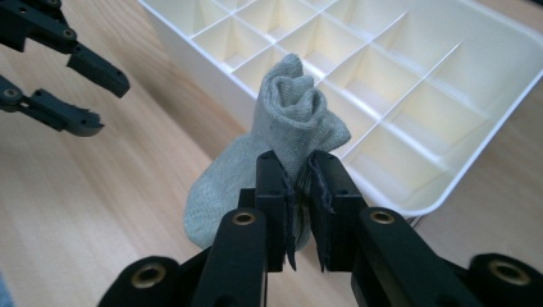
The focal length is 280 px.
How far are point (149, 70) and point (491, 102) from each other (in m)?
0.336

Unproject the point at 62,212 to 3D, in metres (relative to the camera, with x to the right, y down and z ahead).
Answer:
(-0.172, 0.049, 0.228)

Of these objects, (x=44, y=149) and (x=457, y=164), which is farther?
(x=44, y=149)

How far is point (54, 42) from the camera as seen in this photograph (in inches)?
7.26

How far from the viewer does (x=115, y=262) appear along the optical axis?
21.0 cm

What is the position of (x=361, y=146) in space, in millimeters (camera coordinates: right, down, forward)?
(75, -6, 227)

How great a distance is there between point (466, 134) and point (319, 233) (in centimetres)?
21.3

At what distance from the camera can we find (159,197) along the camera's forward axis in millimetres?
234

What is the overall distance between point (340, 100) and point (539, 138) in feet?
0.648

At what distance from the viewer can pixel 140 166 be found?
24.7 centimetres

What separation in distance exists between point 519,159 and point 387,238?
0.273 meters

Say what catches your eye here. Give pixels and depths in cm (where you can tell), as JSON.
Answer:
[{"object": "grey sock", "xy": [282, 142], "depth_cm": 9.5}, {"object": "white compartment tray", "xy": [475, 108]}]

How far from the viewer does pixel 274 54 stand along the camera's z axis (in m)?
0.252

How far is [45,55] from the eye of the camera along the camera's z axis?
0.306 meters

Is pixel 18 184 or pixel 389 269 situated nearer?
pixel 389 269

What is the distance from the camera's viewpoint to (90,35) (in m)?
0.322

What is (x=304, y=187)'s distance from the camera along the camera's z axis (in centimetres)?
10.1

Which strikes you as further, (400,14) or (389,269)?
(400,14)
